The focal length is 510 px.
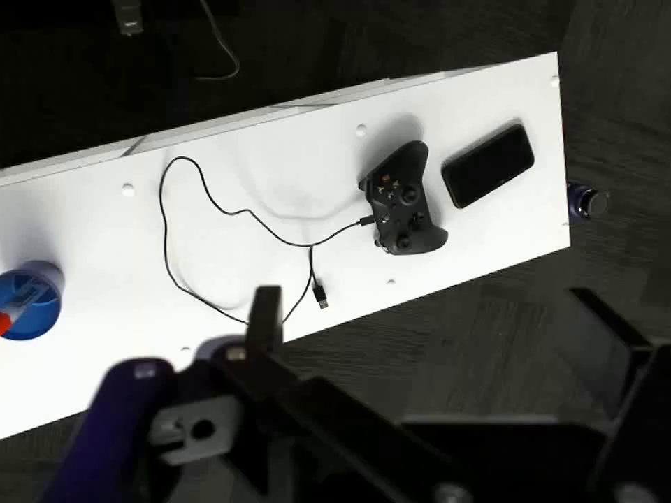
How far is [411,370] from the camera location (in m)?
1.570

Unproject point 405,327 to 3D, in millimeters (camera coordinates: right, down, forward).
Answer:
(205, 227, 1523)

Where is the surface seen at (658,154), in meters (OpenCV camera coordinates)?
(1.038, -0.311, 1.672)

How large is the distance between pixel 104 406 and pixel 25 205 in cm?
58.0

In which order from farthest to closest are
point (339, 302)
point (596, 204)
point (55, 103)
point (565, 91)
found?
point (565, 91) → point (596, 204) → point (55, 103) → point (339, 302)

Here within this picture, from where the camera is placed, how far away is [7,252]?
584 millimetres

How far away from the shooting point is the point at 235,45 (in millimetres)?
1187

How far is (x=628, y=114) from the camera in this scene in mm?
1595

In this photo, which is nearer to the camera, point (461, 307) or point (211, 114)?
point (211, 114)

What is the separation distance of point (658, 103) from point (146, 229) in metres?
1.646

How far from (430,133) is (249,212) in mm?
271

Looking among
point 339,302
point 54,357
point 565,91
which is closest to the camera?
point 54,357

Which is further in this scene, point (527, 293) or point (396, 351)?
point (527, 293)

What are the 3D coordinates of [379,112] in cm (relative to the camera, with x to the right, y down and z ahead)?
(5.8, -18.4, 67.9)

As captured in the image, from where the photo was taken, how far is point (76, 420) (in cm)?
128.1

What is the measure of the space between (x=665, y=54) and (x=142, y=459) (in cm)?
192.4

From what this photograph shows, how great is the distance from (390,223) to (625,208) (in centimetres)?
133.4

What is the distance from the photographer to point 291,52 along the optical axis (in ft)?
4.032

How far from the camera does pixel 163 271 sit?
0.643 m

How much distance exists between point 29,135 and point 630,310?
1889mm

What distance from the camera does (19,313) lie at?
538 millimetres

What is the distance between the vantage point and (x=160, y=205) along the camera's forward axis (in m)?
0.622

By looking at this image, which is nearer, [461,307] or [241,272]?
[241,272]
